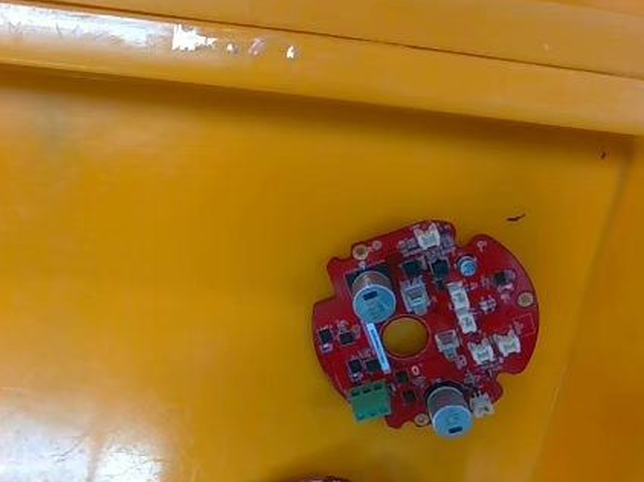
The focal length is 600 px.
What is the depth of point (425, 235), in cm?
22.8
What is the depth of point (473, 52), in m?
0.157
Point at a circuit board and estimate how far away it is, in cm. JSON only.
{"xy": [475, 314], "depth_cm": 24.0}
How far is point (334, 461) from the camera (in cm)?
27.6
